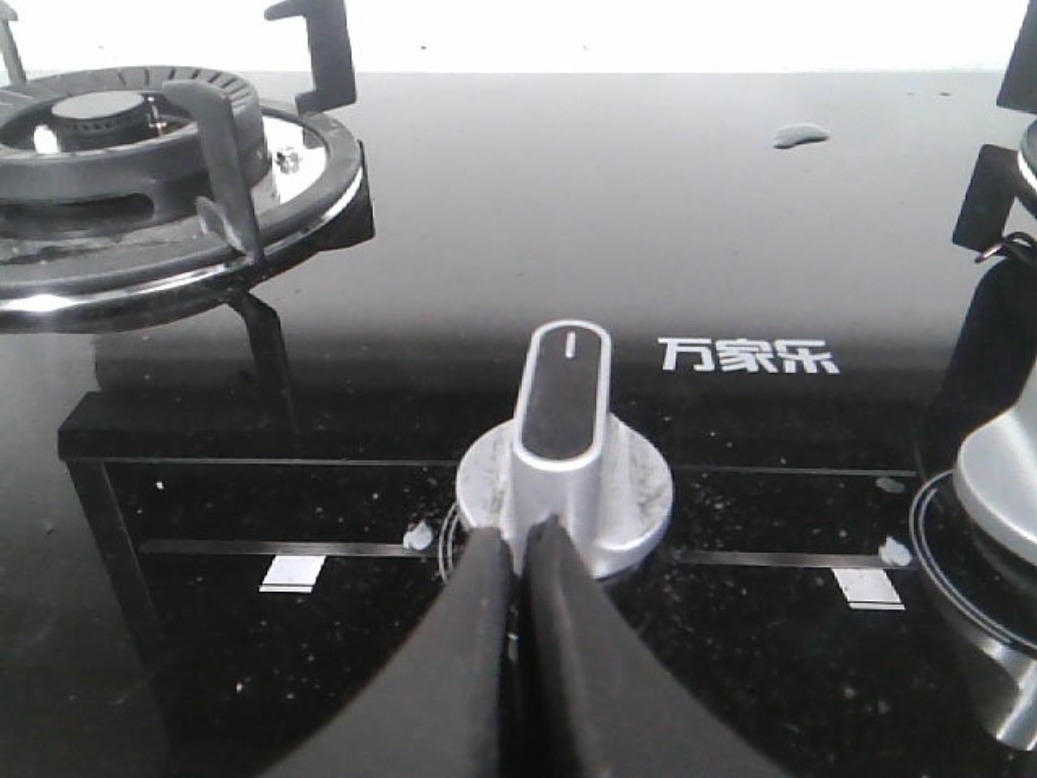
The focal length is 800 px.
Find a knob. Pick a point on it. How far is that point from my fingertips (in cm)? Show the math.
Where the fingertips would meet: pixel (516, 583), depth ≈ 11.6 cm
Knob: pixel (563, 461), depth ≈ 13.0 cm
Forward = object depth - fingertip depth = 13.0 - 11.6 = 1.4 cm
Right of the fingertips ≈ 0.7 cm
Down from the fingertips ≈ -1.6 cm
Straight-line distance = sqrt(forward^2 + right^2 + down^2) = sqrt(1.4^2 + 0.7^2 + (-1.6)^2) = 2.2 cm
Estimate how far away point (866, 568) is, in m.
0.161
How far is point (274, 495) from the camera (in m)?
0.182
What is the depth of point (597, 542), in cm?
14.3
